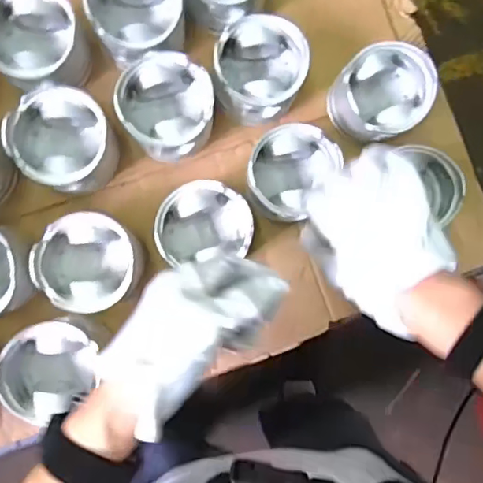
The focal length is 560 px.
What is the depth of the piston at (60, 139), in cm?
56.3
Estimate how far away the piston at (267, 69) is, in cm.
59.0
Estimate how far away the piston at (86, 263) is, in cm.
55.9
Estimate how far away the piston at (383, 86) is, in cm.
59.9
